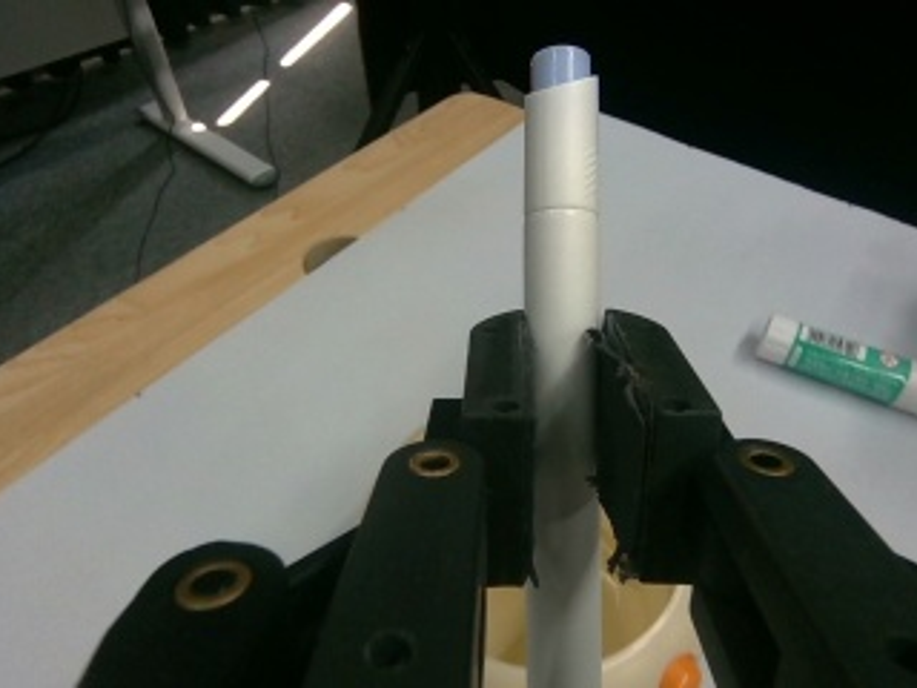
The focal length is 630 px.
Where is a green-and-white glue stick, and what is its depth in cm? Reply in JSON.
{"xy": [815, 351], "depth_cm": 32.2}
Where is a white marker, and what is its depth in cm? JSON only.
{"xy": [560, 101], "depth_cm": 9.6}
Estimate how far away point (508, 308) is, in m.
0.36
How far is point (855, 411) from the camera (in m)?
0.32
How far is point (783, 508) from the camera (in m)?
0.06
